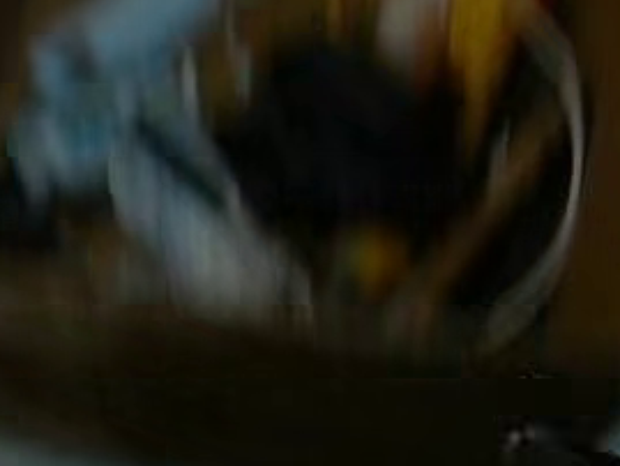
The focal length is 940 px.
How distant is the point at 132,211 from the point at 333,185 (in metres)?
0.087

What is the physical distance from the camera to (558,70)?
423 mm

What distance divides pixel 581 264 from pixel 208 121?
0.177 m

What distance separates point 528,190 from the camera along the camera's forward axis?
40.4cm

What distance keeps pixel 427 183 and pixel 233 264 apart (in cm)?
8.8

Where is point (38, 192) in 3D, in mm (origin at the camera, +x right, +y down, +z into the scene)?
(-129, -19, 432)

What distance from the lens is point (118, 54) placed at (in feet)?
1.557

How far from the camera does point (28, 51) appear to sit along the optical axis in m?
0.513

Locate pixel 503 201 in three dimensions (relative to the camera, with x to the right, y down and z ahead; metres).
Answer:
(0.076, -0.011, 0.397)

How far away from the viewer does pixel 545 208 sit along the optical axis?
403mm

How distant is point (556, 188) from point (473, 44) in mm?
81

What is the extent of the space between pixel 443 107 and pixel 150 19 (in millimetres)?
165

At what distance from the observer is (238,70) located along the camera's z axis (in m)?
0.475

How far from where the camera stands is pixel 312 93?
1.362 ft

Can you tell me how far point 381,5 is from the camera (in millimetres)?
460

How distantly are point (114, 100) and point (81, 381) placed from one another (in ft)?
0.592

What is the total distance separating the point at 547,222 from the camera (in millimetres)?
400

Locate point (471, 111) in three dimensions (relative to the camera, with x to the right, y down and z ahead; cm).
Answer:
(6.7, -5.1, 42.4)
